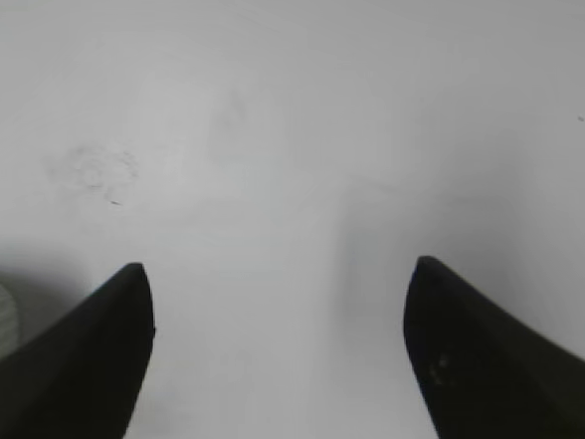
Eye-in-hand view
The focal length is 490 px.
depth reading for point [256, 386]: 35.8 centimeters
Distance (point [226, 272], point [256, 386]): 8.6 centimeters
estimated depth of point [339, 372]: 35.7 centimeters
